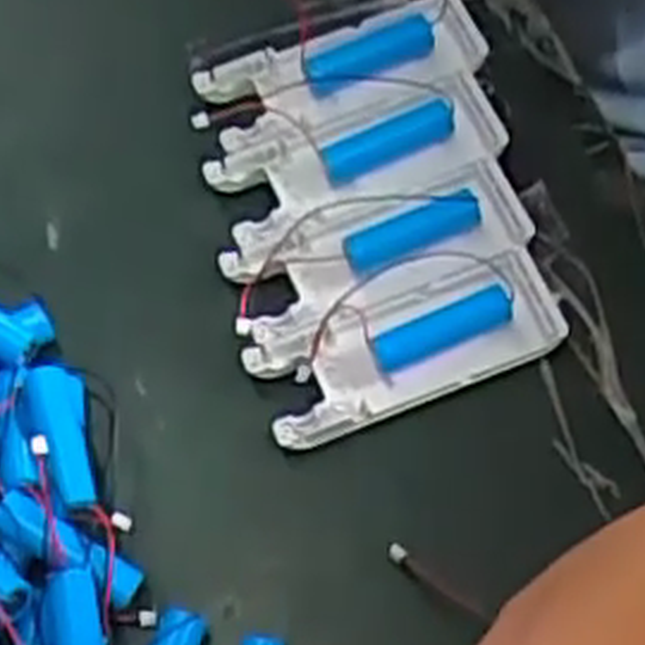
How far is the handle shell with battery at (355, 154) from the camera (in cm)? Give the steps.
Edges: (206, 181), (496, 113)
Physical span: about 10.6 cm
Span in pixels = sqrt((496 - 206)^2 + (181 - 113)^2) = 298 px
Focal length: about 1330 px
Distance from the camera = focal length * physical span / span in pixels = 1330 * 10.6 / 298 = 47.3 cm
